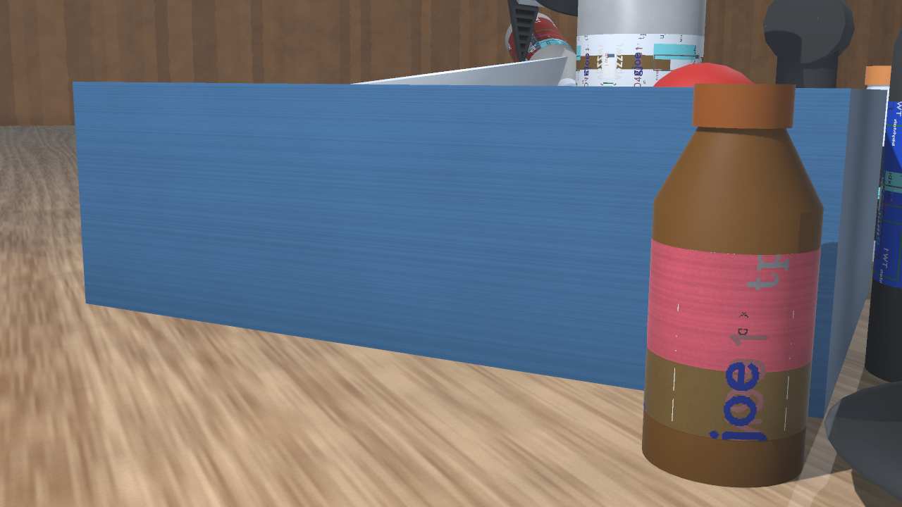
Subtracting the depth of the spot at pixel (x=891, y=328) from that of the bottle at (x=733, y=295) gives -112 millimetres.
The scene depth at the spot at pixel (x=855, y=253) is 427 millimetres.
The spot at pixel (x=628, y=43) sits 622 millimetres from the camera.
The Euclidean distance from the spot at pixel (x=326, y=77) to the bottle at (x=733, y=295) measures 2818 millimetres.
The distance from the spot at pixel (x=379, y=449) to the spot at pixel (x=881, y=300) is 224 millimetres.
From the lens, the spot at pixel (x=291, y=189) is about 441 millimetres away.
